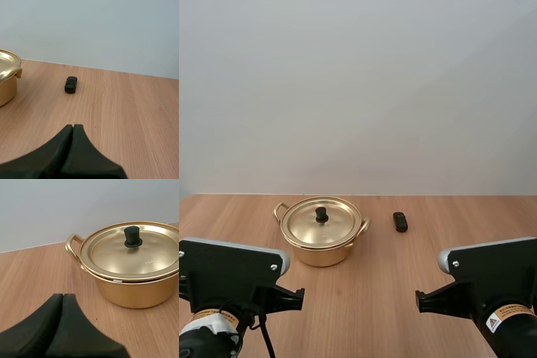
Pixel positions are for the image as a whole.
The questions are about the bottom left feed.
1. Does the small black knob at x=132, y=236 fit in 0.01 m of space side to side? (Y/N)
N
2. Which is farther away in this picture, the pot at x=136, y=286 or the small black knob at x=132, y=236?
the small black knob
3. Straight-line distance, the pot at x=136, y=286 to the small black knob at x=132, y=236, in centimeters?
7.7 cm
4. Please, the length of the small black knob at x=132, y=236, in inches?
1.3 in
